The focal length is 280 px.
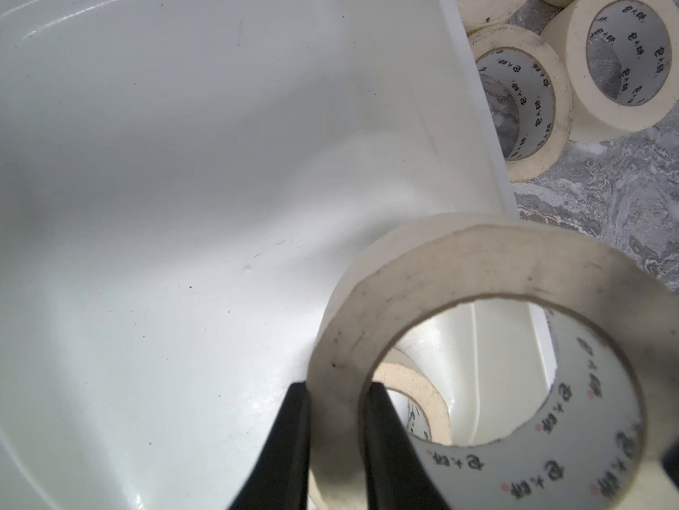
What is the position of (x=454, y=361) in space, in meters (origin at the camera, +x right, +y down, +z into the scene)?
(0.097, 0.084, 0.247)

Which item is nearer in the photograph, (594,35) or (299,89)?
(299,89)

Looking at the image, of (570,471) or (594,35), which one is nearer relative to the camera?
(570,471)

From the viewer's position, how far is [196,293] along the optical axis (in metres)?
0.222

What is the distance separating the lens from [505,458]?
110 mm

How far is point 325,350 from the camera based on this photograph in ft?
0.269

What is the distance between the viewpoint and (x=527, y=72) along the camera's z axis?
22.0 cm

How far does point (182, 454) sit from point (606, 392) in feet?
0.880

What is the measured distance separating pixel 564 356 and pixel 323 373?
0.086 meters

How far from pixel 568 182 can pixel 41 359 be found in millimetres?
440

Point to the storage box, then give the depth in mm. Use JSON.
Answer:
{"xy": [156, 176], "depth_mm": 212}

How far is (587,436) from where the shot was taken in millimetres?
94

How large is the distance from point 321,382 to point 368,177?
17.8 centimetres

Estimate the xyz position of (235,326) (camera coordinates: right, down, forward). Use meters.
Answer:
(-0.082, 0.052, 0.227)

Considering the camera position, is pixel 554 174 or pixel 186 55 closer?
pixel 186 55

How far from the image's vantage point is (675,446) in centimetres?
7.7

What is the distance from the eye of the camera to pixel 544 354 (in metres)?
0.168

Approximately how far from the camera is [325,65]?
0.729ft
